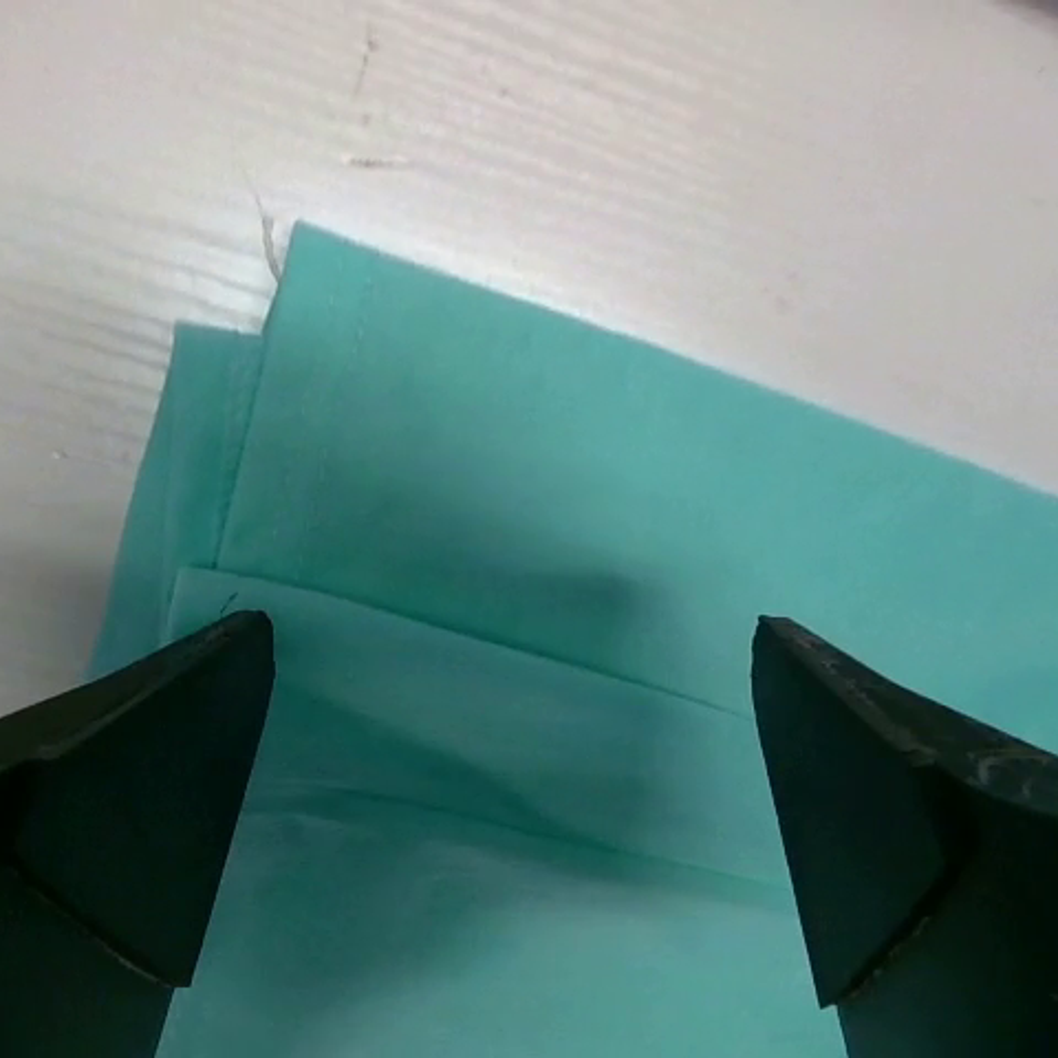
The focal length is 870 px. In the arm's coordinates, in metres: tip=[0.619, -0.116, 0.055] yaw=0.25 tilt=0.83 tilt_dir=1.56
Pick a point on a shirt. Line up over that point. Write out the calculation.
Shirt: pixel (578, 554)
Going straight down, the gripper lands at: (469, 602)
Error right in the image ≈ 0.023 m
Error up in the image ≈ 0.010 m
Image right, in the arm's axes = (cos(yaw), sin(yaw)) = (cos(0.25), sin(0.25)) = (0.969, 0.247)
Image up, in the arm's axes = (-sin(yaw), cos(yaw)) = (-0.247, 0.969)
Move = error right × image right + error up × image up = 0.023 × (0.969, 0.247) + 0.010 × (-0.247, 0.969) = (0.020, 0.015) m
Goal = tip + move = (0.619, -0.116) + (0.020, 0.015) = (0.639, -0.101) m
Length of the move = √(0.020² + 0.015²) = 0.025 m
Lined up before the move (within 0.02 m)? 0.025 ≥ 0.02, so no
